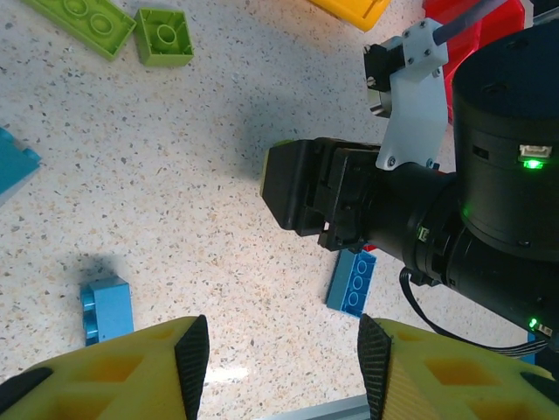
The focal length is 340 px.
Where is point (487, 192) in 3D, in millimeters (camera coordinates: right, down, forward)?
(71, -6, 115)

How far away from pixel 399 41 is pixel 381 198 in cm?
8.6

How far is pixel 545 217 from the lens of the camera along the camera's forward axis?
4.20 inches

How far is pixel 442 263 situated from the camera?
0.172 metres

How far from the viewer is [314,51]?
13.32 inches

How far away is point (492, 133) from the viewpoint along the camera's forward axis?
0.326 feet

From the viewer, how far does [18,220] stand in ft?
0.647

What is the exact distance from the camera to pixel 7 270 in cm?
19.3

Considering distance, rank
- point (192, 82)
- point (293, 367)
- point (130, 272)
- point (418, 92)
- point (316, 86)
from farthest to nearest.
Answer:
point (316, 86)
point (293, 367)
point (192, 82)
point (130, 272)
point (418, 92)

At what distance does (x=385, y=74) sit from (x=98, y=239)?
205mm

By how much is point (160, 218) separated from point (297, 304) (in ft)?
0.484

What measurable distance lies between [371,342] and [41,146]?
0.219m

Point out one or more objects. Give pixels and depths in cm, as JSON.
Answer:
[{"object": "teal brick", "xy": [13, 167], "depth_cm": 17.6}]

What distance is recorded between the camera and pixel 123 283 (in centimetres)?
20.0

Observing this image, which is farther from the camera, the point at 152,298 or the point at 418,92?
the point at 152,298

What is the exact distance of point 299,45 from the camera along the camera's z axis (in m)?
0.327

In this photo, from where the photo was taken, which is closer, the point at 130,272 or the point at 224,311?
the point at 130,272

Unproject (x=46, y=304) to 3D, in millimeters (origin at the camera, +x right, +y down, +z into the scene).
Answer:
(-141, 57, 203)
